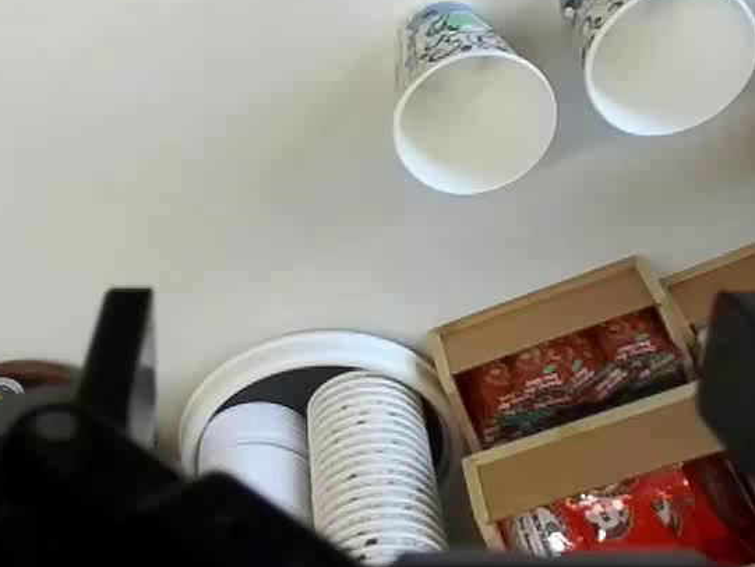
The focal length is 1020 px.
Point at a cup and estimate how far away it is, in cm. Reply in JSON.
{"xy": [663, 24], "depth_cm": 54.1}
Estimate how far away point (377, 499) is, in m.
0.674
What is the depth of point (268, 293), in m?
0.760
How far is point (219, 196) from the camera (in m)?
0.711
